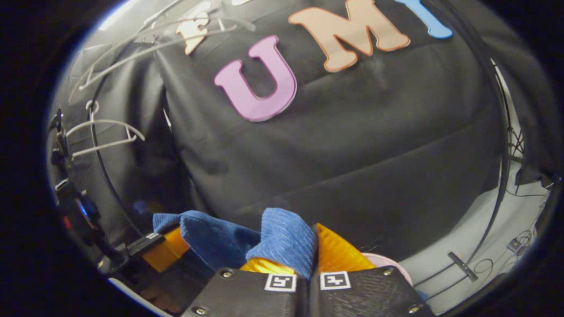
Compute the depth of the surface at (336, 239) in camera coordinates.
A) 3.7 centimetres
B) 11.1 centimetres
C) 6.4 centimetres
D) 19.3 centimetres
B)
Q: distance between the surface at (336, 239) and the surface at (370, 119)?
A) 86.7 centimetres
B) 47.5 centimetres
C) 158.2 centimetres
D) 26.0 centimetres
B)
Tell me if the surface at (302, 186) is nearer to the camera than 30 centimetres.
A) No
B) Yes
A)
